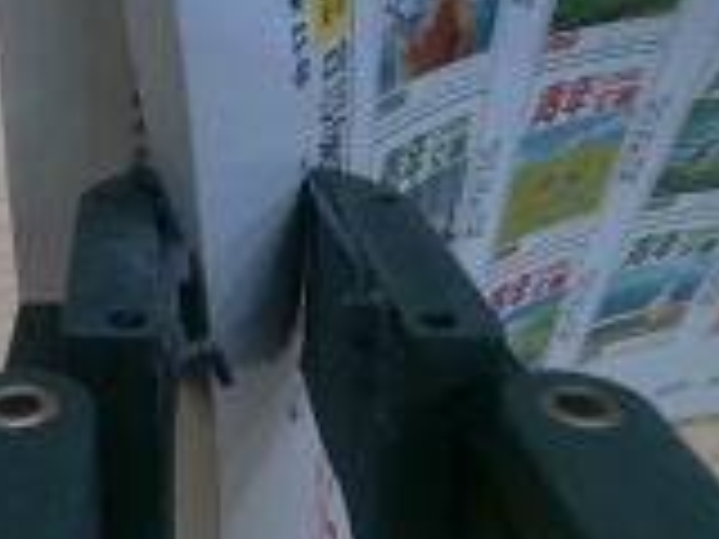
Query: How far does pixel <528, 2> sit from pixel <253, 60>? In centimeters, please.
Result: 5.6 cm.
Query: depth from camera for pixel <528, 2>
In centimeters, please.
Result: 13.3 cm.
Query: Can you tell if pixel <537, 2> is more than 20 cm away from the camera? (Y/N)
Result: N.
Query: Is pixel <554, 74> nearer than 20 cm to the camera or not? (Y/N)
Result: Y.
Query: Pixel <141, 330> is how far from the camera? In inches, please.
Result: 2.9 in.
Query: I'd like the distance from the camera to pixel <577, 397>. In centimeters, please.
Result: 7.7 cm.
